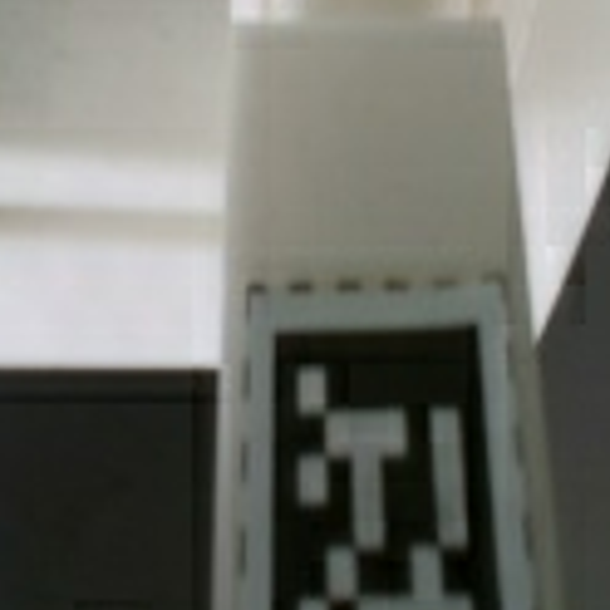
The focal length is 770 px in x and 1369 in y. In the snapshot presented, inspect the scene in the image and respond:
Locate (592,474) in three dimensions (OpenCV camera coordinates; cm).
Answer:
(8.8, 2.9, 23.8)

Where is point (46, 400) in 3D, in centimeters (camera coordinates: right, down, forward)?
(-6.6, 1.4, 20.1)

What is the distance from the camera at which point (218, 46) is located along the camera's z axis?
0.13 m

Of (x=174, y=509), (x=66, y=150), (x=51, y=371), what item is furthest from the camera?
(x=174, y=509)

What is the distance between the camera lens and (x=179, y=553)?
246mm

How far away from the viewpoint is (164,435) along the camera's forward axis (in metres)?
0.21

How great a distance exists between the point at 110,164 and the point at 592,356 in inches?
5.49

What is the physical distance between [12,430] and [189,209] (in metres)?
0.10

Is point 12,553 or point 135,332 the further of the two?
point 12,553

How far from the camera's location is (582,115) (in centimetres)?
12.1

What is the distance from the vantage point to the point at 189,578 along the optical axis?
10.02 inches

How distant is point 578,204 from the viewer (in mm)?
131

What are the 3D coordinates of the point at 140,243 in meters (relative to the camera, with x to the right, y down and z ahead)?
(-0.027, -0.006, 0.127)

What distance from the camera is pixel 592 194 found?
0.13 m

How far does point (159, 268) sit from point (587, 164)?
7.1 cm

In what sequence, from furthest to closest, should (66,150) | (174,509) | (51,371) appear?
(174,509) > (51,371) > (66,150)

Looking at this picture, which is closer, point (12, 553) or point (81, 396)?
point (81, 396)

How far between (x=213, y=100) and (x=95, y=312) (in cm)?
3.0

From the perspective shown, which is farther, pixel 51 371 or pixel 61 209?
pixel 51 371

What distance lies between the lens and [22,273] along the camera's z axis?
128 mm

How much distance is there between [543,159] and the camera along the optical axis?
0.12 meters

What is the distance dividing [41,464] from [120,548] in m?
0.04
